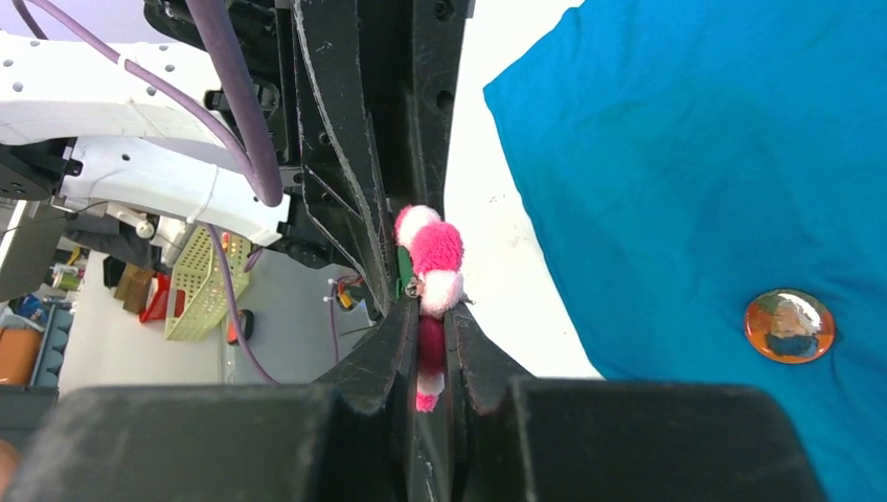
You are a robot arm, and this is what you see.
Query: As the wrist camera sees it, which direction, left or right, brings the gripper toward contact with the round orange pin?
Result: right
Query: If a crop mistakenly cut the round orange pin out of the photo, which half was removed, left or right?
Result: right
